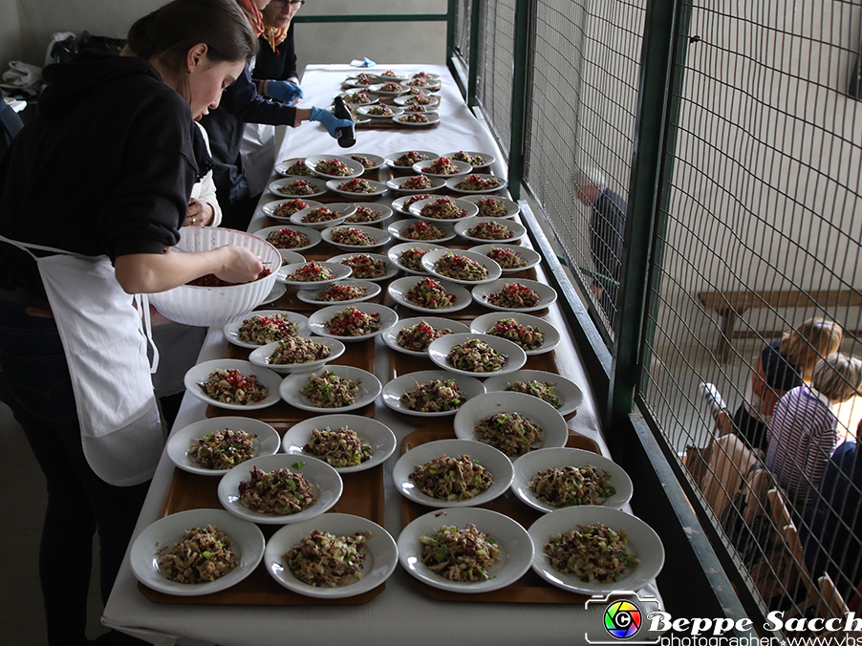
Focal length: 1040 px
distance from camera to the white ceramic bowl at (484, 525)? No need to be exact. 1.7 m
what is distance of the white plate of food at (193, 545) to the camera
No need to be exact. 1.7 m
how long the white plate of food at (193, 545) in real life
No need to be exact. 0.2 m
